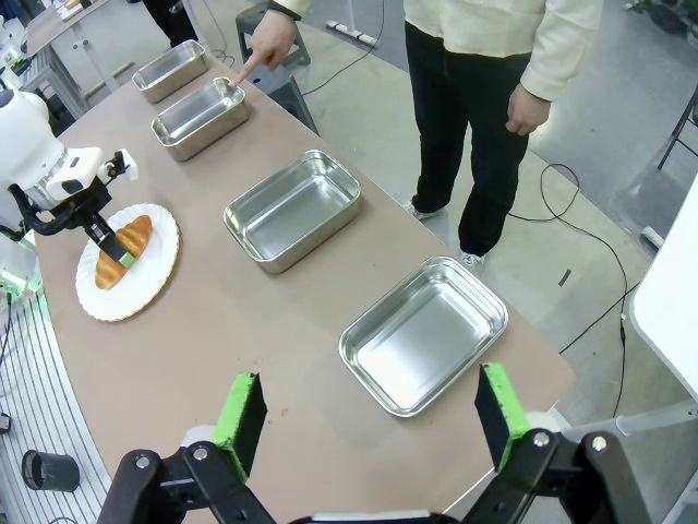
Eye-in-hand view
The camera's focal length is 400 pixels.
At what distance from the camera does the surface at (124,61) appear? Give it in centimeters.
260.6cm.
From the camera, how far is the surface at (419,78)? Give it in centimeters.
96.1cm.
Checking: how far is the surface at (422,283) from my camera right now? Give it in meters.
0.487m.
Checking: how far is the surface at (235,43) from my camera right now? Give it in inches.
100.2in.
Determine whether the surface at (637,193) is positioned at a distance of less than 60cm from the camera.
No.
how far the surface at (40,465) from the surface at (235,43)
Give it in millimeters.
2919mm.
